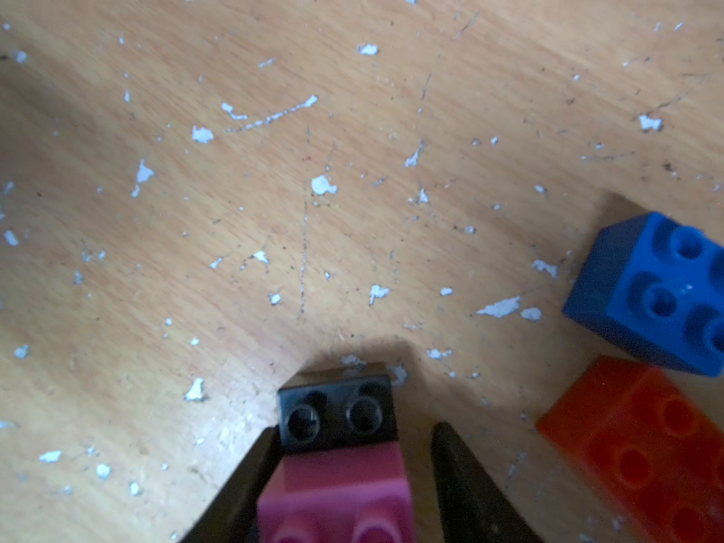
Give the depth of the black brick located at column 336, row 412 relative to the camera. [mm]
approx. 81mm
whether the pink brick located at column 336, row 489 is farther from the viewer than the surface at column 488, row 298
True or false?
false
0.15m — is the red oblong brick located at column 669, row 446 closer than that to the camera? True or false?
true
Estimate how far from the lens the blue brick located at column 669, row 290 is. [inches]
approx. 3.2in
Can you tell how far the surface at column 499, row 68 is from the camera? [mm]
approx. 113mm
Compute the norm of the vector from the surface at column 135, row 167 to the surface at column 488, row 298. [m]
approx. 0.135m
